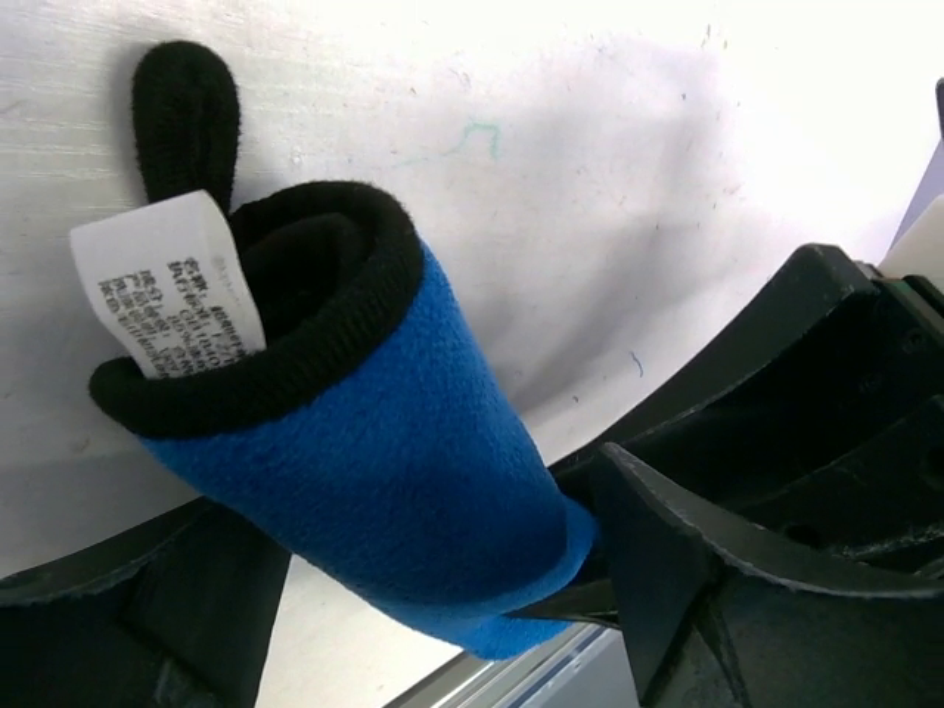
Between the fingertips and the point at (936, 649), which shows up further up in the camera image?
the fingertips
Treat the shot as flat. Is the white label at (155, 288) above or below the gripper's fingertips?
above
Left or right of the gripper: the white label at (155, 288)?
left
